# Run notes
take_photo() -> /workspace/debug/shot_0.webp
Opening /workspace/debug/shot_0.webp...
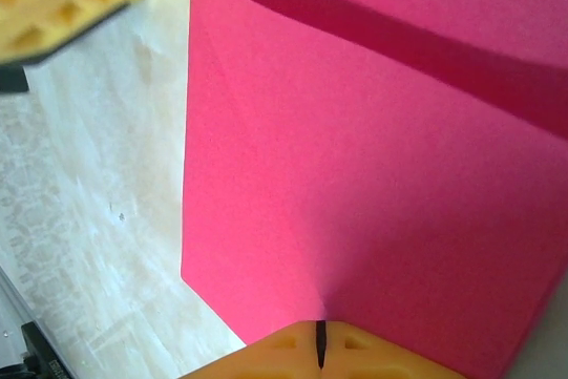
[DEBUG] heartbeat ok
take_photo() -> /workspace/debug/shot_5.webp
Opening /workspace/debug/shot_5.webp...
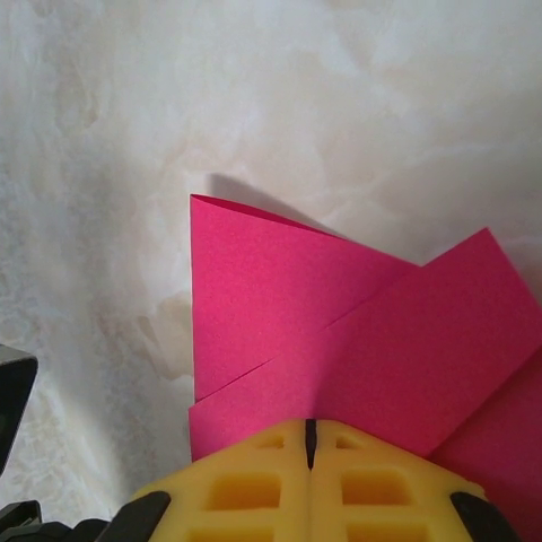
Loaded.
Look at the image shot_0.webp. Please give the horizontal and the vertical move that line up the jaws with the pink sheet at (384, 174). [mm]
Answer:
10 millimeters right and 44 millimeters up
